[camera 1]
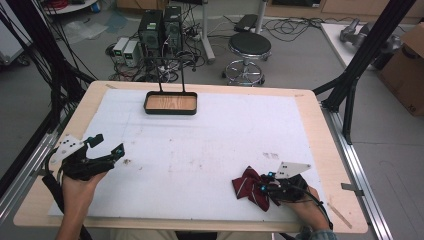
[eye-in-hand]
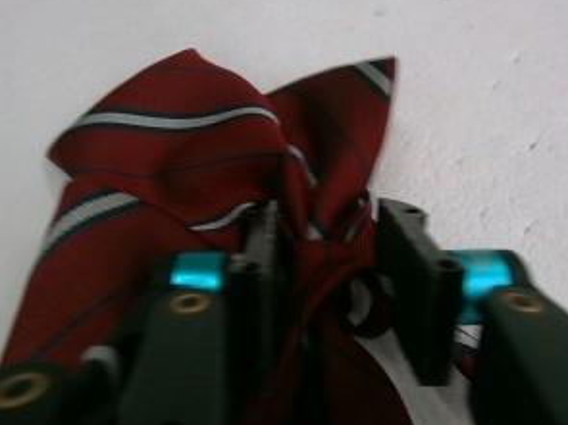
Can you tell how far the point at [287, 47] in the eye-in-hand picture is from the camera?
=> 16 centimetres
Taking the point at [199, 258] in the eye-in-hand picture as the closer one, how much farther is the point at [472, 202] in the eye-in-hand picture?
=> 5 centimetres
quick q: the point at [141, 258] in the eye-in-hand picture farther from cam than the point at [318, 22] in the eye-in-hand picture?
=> No
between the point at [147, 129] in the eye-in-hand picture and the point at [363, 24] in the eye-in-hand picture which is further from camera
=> The point at [363, 24] in the eye-in-hand picture
